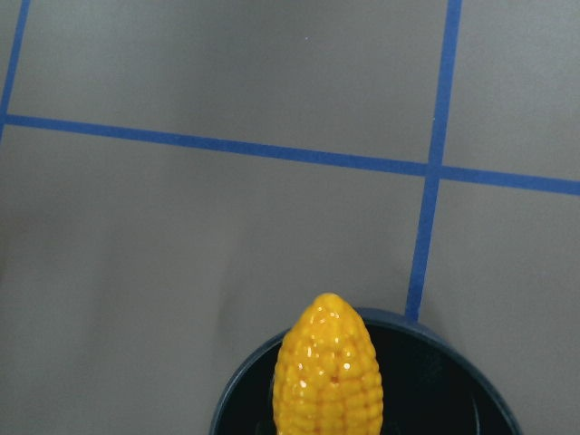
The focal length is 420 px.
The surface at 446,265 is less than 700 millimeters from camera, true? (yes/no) Yes.
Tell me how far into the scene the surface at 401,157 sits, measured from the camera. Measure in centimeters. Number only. 31.5
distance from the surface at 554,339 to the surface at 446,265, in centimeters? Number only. 8.4
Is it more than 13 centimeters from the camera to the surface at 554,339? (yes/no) Yes.
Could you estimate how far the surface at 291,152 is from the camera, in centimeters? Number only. 33.4
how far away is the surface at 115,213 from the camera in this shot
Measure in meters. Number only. 0.364
